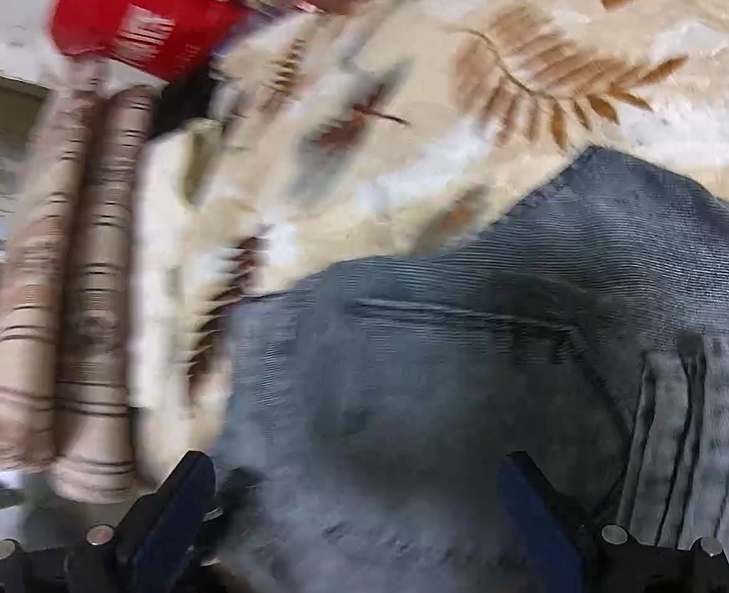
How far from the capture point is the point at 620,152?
0.402 feet

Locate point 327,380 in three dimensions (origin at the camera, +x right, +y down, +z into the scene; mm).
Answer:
(-17, 37, 169)

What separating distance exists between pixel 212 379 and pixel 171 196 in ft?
1.055

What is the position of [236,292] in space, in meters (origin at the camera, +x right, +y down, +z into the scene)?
(-0.115, -0.005, 0.336)

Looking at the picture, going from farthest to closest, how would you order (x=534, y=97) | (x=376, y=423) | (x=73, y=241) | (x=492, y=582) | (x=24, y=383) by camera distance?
(x=73, y=241), (x=24, y=383), (x=534, y=97), (x=376, y=423), (x=492, y=582)

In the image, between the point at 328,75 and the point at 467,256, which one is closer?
the point at 467,256

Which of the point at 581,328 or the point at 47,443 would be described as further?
the point at 47,443

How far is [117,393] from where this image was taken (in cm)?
42.0

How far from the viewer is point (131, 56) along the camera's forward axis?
0.507m

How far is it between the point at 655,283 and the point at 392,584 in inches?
6.04

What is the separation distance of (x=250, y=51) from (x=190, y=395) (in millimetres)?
525

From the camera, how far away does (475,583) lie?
11.0 centimetres

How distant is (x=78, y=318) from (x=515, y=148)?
0.522 meters

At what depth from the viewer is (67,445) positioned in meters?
0.361

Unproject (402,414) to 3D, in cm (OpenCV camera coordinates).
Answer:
(1.5, 4.6, 14.5)

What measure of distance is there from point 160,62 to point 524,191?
701 millimetres

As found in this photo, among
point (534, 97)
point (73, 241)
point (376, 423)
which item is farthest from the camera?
point (73, 241)

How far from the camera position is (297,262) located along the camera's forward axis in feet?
0.926

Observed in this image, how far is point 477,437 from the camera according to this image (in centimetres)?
12.8

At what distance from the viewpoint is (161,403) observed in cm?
40.0

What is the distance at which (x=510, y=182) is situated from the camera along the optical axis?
7.03 inches

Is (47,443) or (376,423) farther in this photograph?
(47,443)

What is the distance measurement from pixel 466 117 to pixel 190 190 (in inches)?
16.74
